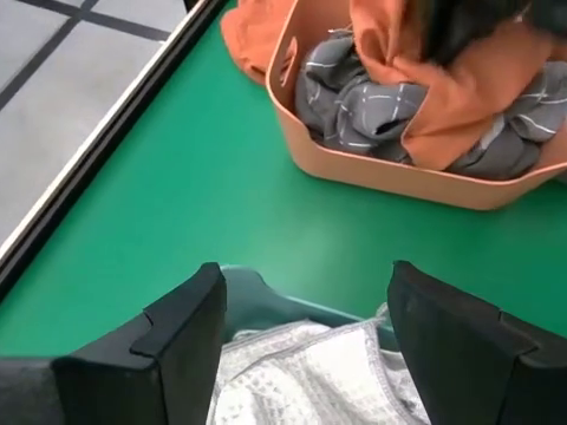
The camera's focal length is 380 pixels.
Q1. Estimate how far from the lens point <70, 208> is. Report lengths in centimetres.
A1. 43.4

Q2. What is the distance between the camera and point <484, 305>, in centimetres?
A2. 7.8

Q3. Which is farther out, point <91, 145> or point <450, 43>?
A3. point <91, 145>

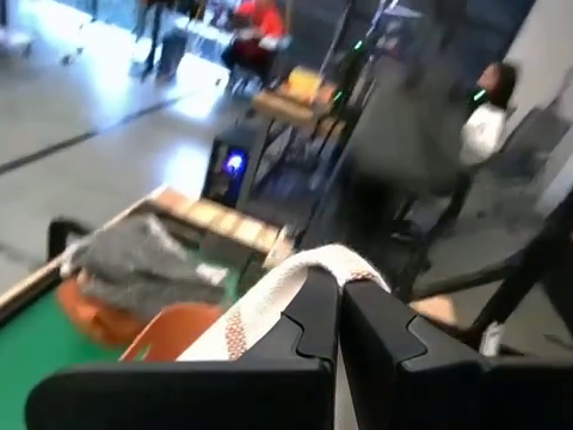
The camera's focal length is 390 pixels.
Q4. Estimate how far from the lens point <276, 24> is. Report lengths in centimetres.
A4. 476.9

Q5. What is the distance between the camera and point <279, 91>, in centimetres?
A5. 233.9

Q6. Which is farther out, point <100, 300> or point <117, 93>?
A6. point <117, 93>

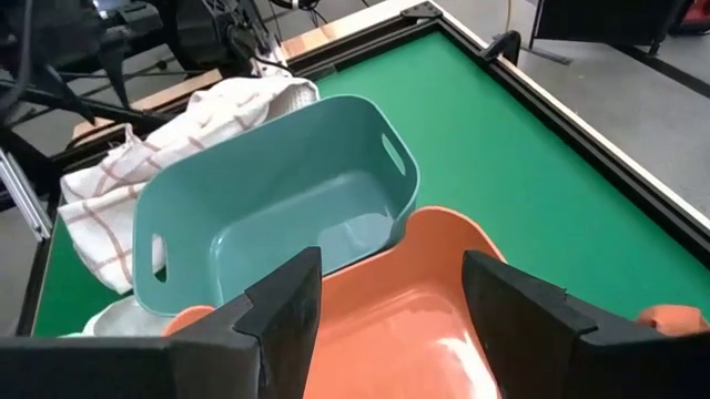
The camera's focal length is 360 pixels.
Q7. Estimate how far from the lens point <526, 218> is. Report lengths in centimetres.
A7. 41.2

Q8. What is the distance between the camera and point <657, 71>, in centimetres?
A8. 171.0

Q9. Which is farther out, point <540, 42> or point <496, 278>?
A9. point <540, 42>

